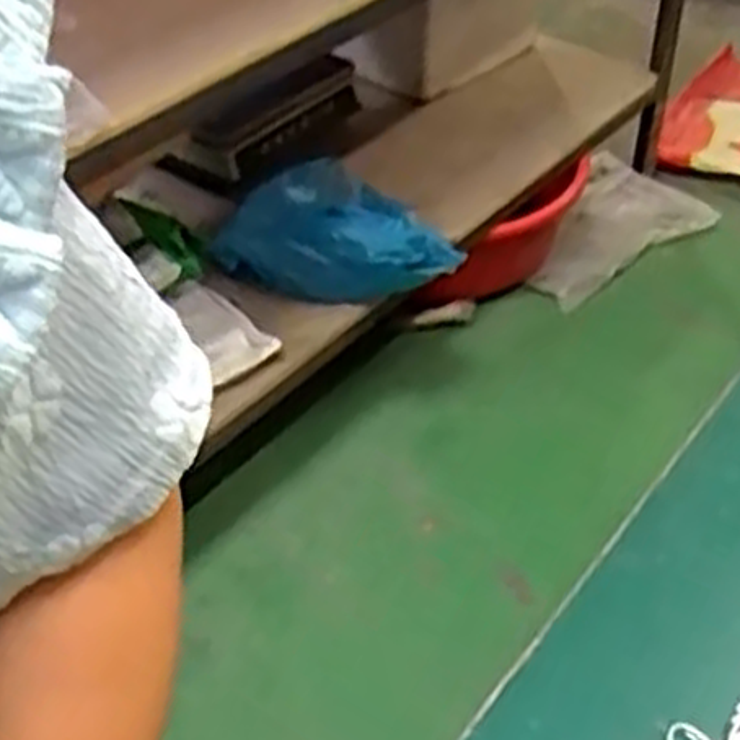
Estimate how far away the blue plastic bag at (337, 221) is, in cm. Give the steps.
Opposite edges: (209, 252), (463, 252)
Physical span ≈ 30.8 cm
Span in pixels = 463 − 209 = 254 px
Focal length ≈ 1160 px
Depth = focal length × physical span ÷ span in pixels = 1160 × 30.8 ÷ 254 = 140.7 cm
